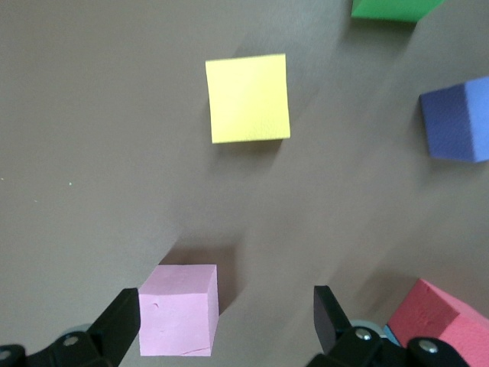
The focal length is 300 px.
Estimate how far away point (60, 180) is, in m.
0.302
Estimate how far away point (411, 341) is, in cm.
9.9
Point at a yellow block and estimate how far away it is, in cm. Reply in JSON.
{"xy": [247, 86], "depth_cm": 21.8}
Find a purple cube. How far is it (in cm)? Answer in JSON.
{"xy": [455, 111], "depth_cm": 22.9}
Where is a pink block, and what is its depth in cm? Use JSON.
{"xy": [179, 305], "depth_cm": 25.1}
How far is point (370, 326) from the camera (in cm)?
31.1
